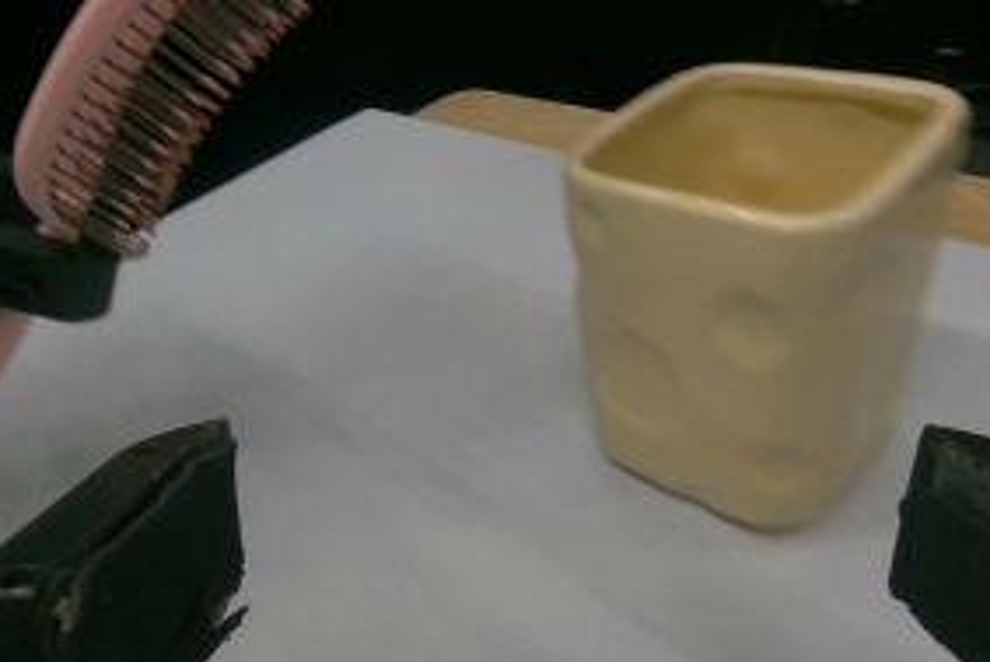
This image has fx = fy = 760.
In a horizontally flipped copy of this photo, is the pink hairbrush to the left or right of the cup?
right
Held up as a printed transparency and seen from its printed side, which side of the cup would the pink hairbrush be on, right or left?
left
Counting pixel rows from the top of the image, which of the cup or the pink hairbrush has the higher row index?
the cup
